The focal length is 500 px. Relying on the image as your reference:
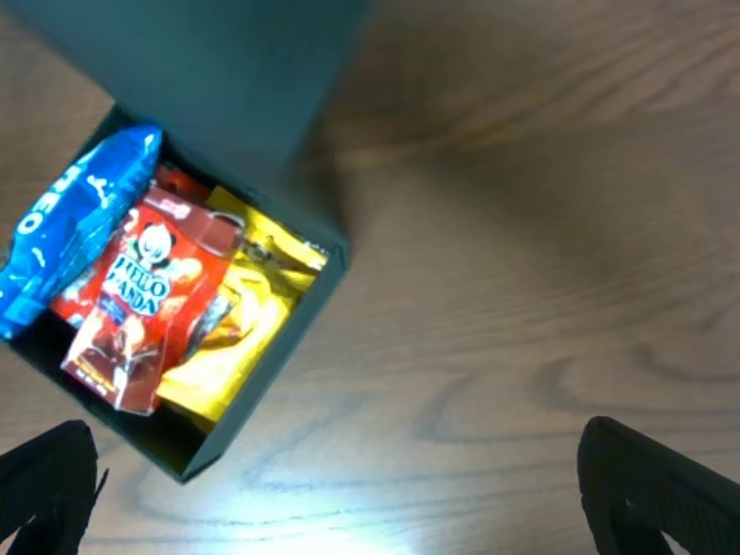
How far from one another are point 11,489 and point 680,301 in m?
0.438

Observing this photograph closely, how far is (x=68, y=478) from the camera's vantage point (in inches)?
3.36

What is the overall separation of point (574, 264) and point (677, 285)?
0.078 meters

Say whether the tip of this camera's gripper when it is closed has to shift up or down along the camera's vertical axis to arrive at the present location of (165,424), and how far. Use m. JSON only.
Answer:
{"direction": "down", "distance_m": 0.074}

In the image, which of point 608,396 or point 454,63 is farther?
point 454,63

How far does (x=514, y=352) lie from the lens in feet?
1.288

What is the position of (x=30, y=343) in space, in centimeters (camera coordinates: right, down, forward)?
(-23.6, 4.6, 32.7)

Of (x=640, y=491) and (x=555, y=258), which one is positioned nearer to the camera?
(x=640, y=491)

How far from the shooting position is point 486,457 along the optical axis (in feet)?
1.249

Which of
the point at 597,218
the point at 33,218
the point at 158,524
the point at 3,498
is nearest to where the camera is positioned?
the point at 3,498

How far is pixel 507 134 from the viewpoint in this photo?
0.419 m

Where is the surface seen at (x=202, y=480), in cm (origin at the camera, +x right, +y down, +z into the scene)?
(-12.9, 15.7, 37.6)

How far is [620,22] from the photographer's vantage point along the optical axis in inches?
17.12

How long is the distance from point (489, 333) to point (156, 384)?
0.245 meters

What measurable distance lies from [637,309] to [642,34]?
9.10 inches

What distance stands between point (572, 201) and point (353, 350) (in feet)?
0.692

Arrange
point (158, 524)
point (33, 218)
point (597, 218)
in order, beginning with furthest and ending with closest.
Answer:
1. point (597, 218)
2. point (158, 524)
3. point (33, 218)

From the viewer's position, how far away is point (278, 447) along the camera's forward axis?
14.99 inches

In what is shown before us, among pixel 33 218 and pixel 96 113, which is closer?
pixel 33 218

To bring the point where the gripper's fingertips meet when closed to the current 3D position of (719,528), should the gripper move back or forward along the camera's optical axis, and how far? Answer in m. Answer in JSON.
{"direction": "back", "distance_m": 0.033}

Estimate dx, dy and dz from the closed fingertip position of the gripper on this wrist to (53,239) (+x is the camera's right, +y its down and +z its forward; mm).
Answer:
(-198, -59, 214)

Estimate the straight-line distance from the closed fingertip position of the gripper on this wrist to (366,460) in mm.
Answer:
304

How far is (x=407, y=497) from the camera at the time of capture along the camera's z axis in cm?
37.6

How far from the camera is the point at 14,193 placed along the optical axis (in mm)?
410

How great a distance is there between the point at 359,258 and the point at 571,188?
178mm

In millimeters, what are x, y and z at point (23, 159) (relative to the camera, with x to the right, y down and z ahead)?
(-306, -104, 415)

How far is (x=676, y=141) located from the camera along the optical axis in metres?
0.419
